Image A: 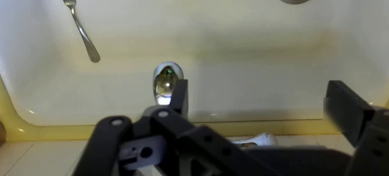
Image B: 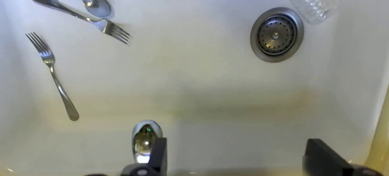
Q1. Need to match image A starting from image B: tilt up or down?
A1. Down.

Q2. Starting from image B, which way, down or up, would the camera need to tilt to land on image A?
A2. Down.

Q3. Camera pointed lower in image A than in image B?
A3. Yes.

